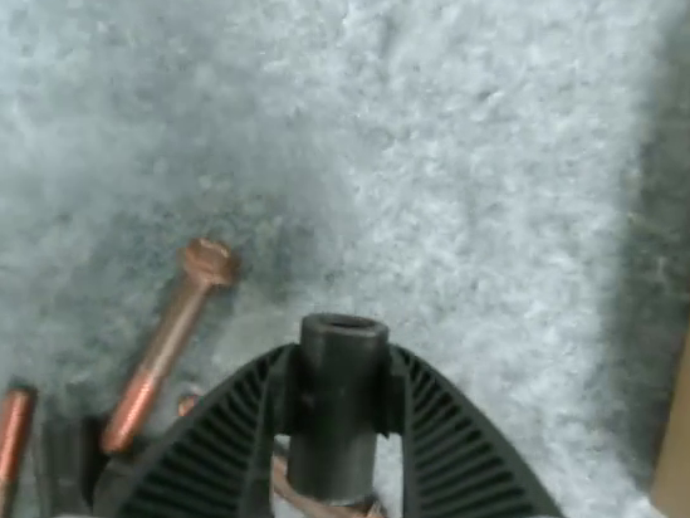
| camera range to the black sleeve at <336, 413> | 4.5 inches |
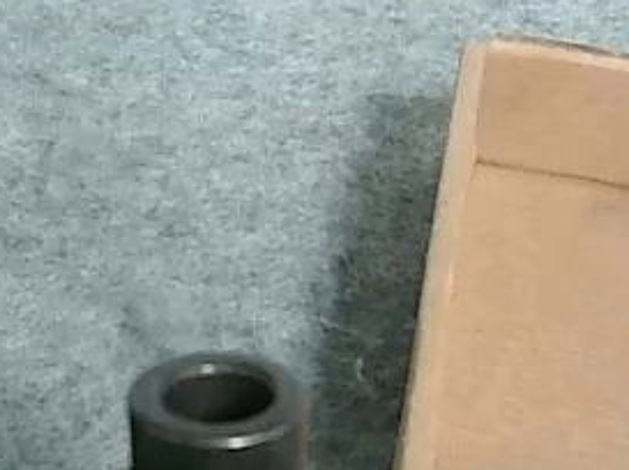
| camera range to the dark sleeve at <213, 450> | 3.9 inches |
